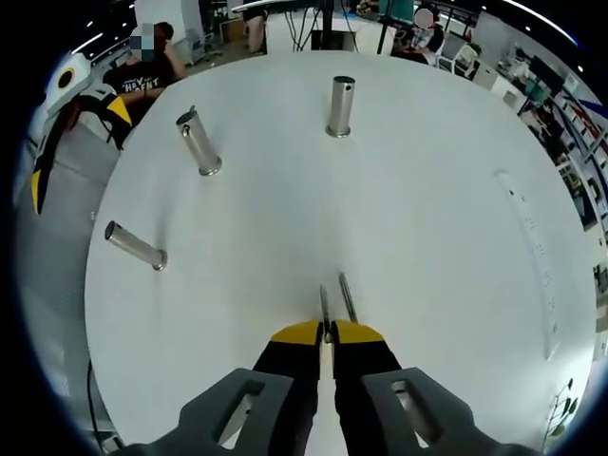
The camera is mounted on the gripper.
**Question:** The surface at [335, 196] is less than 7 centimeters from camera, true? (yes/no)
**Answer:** No.

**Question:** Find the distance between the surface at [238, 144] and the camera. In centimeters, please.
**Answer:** Approximately 18.8 centimeters.

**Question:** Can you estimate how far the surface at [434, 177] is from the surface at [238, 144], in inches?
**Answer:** Approximately 8.1 inches.

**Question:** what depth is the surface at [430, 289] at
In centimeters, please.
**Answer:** Approximately 13.1 centimeters.

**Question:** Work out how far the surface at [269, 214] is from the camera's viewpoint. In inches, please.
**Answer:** Approximately 6.0 inches.

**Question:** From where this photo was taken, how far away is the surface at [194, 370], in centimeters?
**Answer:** Approximately 10.1 centimeters.

